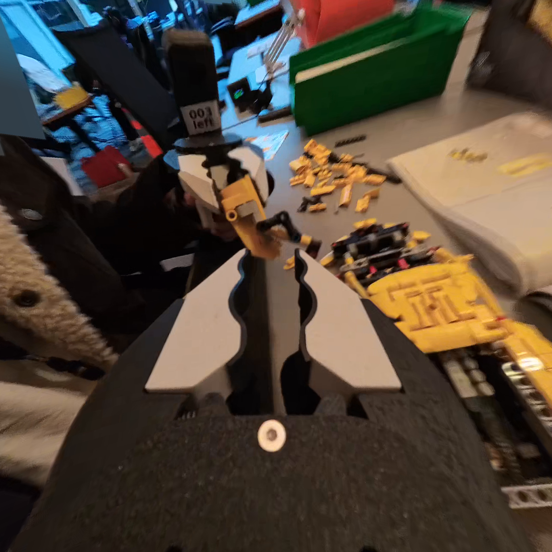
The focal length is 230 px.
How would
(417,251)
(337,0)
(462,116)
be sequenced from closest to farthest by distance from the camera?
(417,251) → (462,116) → (337,0)

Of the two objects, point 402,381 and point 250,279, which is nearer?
point 402,381

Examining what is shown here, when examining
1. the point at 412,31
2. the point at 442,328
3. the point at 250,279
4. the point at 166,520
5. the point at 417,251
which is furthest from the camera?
the point at 412,31

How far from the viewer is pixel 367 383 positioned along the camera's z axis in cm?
6.4

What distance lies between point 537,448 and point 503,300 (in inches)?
4.54

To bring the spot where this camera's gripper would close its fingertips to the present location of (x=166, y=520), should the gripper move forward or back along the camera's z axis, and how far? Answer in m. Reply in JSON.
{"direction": "back", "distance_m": 0.113}

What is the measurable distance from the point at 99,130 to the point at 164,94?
3939 millimetres

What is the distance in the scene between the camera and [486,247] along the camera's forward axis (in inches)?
8.79

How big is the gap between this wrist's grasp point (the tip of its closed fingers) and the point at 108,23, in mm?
1459

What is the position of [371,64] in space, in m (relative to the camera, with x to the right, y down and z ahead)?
(0.163, -0.361, 0.395)

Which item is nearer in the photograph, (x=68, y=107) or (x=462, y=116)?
(x=462, y=116)

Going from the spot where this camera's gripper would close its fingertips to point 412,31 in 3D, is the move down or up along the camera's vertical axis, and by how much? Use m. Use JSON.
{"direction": "up", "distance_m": 0.517}

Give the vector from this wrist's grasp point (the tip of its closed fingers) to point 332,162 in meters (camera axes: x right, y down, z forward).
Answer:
(0.102, -0.188, 0.260)

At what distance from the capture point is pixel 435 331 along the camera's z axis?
14.8 centimetres

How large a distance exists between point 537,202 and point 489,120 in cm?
21.4

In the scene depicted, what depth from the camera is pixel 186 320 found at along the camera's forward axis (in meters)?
0.084

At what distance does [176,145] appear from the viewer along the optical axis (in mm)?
236

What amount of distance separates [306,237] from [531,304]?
208 millimetres

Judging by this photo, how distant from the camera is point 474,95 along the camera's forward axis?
0.404 meters

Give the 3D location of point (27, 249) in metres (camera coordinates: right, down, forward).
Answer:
(-0.197, -0.021, 0.183)

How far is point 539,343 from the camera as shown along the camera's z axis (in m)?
0.145

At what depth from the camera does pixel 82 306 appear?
0.252m

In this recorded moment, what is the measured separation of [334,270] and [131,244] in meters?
0.312

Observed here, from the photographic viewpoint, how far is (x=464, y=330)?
14.4 centimetres

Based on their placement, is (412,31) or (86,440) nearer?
(86,440)

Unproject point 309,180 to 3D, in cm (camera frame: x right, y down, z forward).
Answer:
(5.7, -16.1, 39.2)

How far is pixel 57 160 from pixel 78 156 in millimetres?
1906
